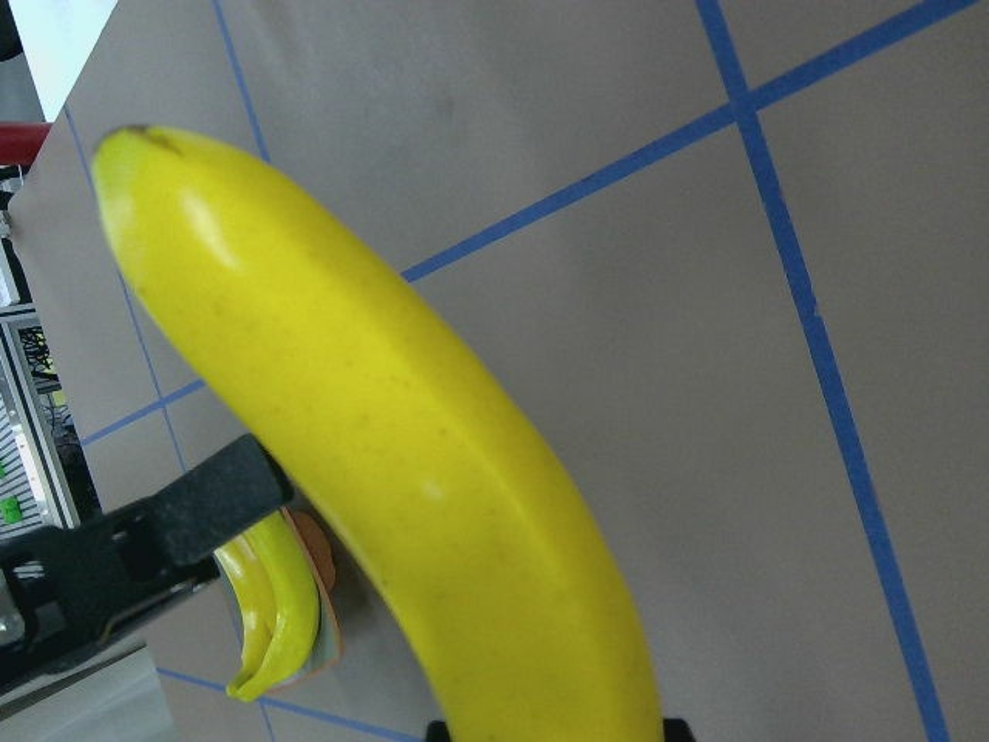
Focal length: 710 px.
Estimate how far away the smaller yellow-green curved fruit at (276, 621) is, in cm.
68.4
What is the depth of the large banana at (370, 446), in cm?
13.1
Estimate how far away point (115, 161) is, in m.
0.145
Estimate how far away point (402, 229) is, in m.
0.518
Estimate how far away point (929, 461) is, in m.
0.316
